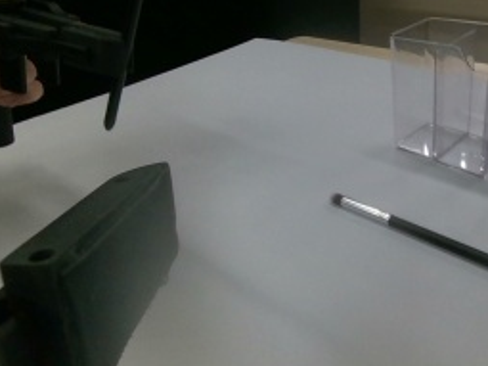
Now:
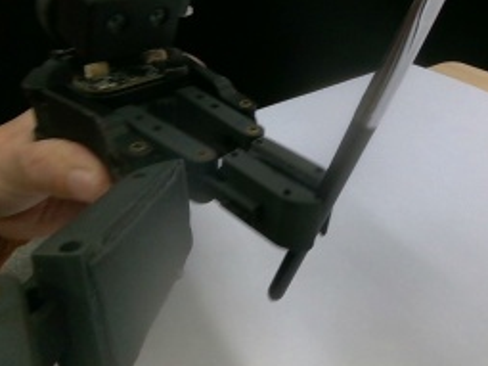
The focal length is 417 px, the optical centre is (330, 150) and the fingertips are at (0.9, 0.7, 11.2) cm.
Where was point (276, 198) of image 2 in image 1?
[97, 41]
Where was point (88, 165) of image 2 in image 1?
out of view
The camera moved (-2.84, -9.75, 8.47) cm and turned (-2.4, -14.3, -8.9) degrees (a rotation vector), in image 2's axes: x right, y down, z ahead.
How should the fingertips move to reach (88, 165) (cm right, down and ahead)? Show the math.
In image 1: out of view, so can't triangulate
Estimated depth ≈ 15.5 cm
Right of the camera = (x - centre x) × depth / focal length = (88 - 330) × 15.5 / 417 = -9.0 cm
Down from the camera = (y - centre y) × depth / focal length = (165 - 150) × 15.5 / 417 = 0.6 cm
Offset = (right, down, depth) - fingertips = (-9.0, 0.6, 15.5) - (0.9, 0.7, 11.2) = (-9.9, -0.1, 4.3) cm
Would the fingertips close on that exact spot? no
